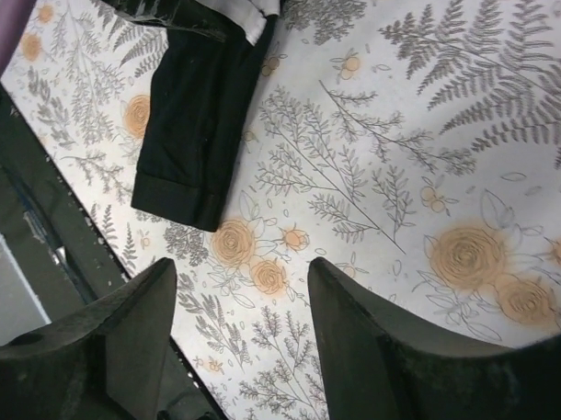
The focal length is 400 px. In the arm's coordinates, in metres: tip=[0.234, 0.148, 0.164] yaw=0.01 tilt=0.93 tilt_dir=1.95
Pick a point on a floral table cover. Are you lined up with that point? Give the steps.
Floral table cover: pixel (433, 166)
Going straight down, the gripper lands at: (340, 234)
Offset right in the image ≈ 0.062 m
Offset up in the image ≈ 0.047 m
Image right, in the arm's axes = (cos(yaw), sin(yaw)) = (cos(0.01), sin(0.01)) = (1.000, 0.010)
Image up, in the arm's axes = (-sin(yaw), cos(yaw)) = (-0.010, 1.000)
Move = offset right × image right + offset up × image up = 0.062 × (1.000, 0.010) + 0.047 × (-0.010, 1.000) = (0.062, 0.048) m
Target = tip + move = (0.234, 0.148) + (0.062, 0.048) = (0.296, 0.196) m
Length of the move = √(0.062² + 0.048²) = 0.078 m
Lined up (within 0.02 m)? 0.078 ≥ 0.02, so no
